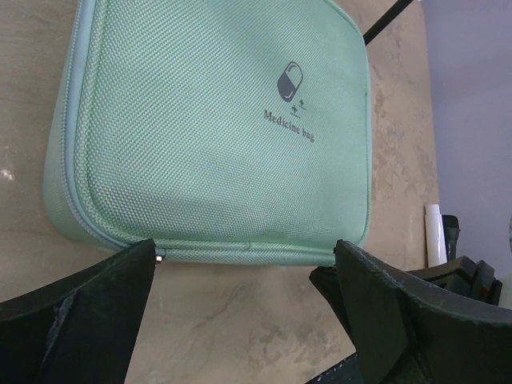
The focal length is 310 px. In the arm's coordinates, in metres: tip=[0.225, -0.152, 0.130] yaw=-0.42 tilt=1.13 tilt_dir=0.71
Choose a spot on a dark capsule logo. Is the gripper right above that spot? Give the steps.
Dark capsule logo: at (289, 83)
Where the gripper would land: (206, 244)
Error right in the picture ≈ 0.061 m
Error up in the picture ≈ 0.111 m
Picture right, in the arm's axes = (cos(yaw), sin(yaw)) = (cos(-0.42), sin(-0.42)) = (0.913, -0.408)
Picture up, in the arm's axes = (-sin(yaw), cos(yaw)) = (0.408, 0.913)
Move = error right × picture right + error up × picture up = 0.061 × (0.913, -0.408) + 0.111 × (0.408, 0.913) = (0.101, 0.076) m
Target = tip + move = (0.225, -0.152) + (0.101, 0.076) = (0.326, -0.076) m
Length of the move = √(0.101² + 0.076²) = 0.126 m
Lined up (within 0.02 m)? 0.126 ≥ 0.02, so no
